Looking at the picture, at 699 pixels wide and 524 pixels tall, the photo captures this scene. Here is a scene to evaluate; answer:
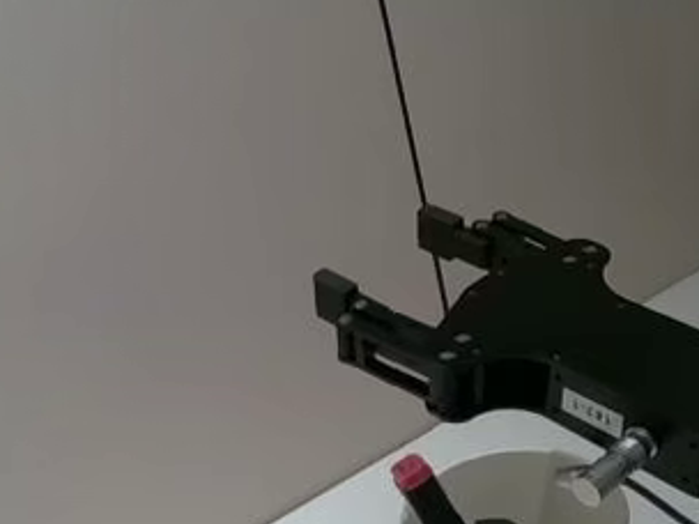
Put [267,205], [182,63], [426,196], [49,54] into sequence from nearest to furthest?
[49,54], [182,63], [267,205], [426,196]

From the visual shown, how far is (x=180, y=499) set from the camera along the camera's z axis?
1.742 feet

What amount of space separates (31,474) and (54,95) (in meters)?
0.20

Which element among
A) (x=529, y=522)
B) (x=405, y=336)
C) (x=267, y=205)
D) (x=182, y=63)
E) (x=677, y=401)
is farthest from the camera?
(x=267, y=205)

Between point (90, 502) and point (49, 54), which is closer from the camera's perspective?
point (49, 54)

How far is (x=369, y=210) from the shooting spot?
1.859 ft

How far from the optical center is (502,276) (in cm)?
30.6

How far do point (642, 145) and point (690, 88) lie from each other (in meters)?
0.06

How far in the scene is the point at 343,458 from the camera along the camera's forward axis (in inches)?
23.45

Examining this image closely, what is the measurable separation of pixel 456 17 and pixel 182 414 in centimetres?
29.5

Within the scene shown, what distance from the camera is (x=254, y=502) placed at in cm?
56.1

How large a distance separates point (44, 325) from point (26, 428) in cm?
5.7

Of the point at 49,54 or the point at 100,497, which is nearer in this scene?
the point at 49,54

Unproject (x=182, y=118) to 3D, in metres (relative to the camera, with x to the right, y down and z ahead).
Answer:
(-0.090, -0.078, 0.483)

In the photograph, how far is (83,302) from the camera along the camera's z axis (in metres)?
0.47

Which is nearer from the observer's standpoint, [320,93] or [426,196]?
[320,93]

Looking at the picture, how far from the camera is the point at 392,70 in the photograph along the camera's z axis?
55.5 centimetres

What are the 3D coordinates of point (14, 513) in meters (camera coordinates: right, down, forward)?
(-0.180, 0.136, 0.472)

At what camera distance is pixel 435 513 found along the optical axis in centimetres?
35.5

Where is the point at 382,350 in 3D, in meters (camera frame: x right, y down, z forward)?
(0.010, 0.029, 0.300)

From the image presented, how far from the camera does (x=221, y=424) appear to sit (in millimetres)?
537

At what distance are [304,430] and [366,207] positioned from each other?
0.14 meters

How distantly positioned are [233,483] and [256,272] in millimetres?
132
